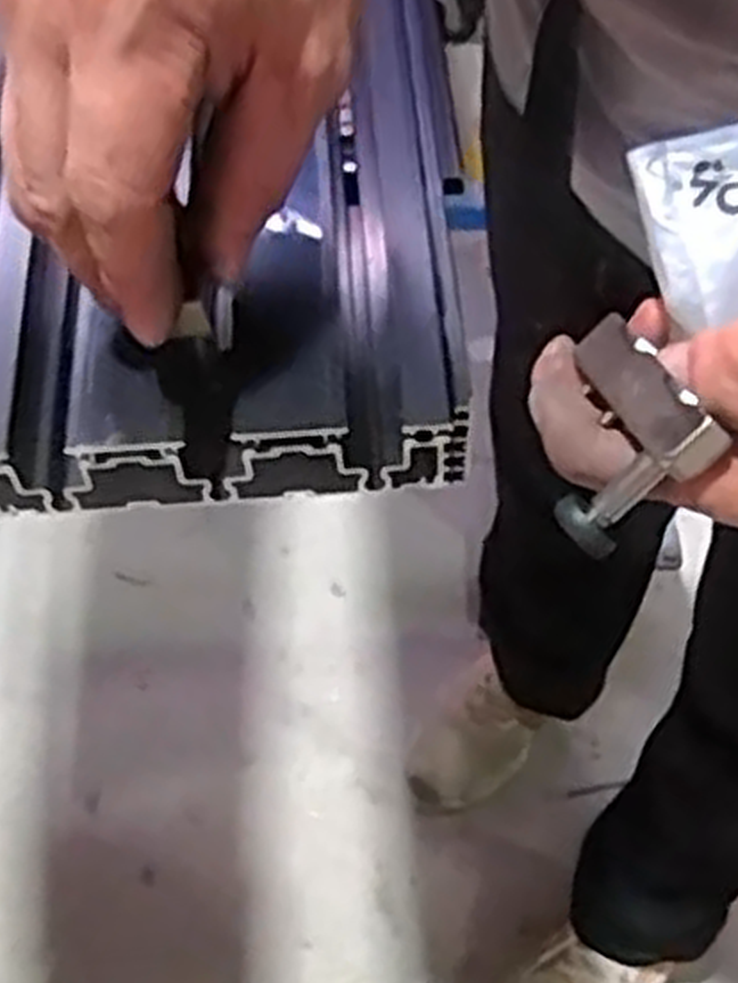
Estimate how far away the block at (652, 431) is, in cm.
30.7
